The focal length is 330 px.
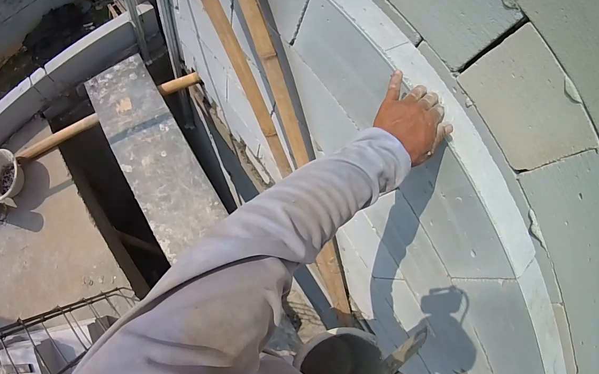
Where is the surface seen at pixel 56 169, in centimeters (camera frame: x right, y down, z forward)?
(-115.6, -13.1, 125.3)

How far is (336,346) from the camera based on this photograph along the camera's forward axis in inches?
35.79

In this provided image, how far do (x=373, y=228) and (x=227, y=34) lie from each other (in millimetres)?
606

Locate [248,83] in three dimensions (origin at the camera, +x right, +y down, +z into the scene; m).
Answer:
(-0.118, -0.258, 0.770)

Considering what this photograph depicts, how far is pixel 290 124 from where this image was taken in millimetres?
805

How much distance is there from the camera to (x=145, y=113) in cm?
131.5

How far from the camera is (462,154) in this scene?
469mm

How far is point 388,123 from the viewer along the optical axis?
410 millimetres

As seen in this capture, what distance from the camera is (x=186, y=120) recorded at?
232.8cm

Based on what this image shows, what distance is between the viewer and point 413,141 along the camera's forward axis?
0.395 m

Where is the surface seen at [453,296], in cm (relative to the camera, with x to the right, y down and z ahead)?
(36.0, 23.4, 65.4)

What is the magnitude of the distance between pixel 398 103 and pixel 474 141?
0.174 m

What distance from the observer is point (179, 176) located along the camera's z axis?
1.275m

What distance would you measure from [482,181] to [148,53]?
1.771m

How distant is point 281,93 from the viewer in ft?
2.422
